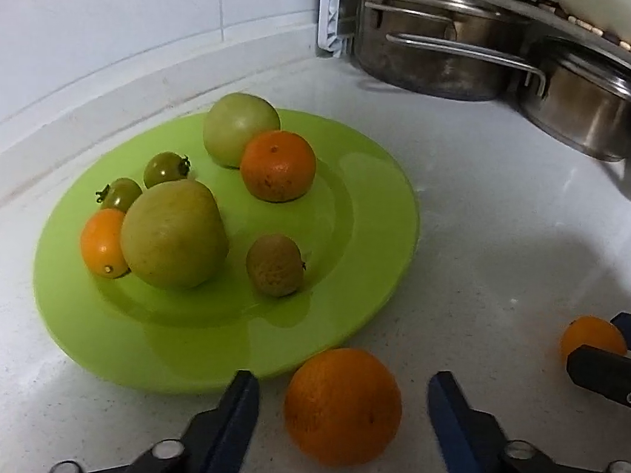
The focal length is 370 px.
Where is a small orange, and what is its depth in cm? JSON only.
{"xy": [342, 403], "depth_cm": 11.0}
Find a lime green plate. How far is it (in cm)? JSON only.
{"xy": [140, 335], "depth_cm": 14.2}
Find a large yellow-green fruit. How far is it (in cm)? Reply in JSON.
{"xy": [173, 234], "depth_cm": 13.9}
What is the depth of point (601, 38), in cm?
19.7
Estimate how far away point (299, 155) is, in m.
0.193
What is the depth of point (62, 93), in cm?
21.8
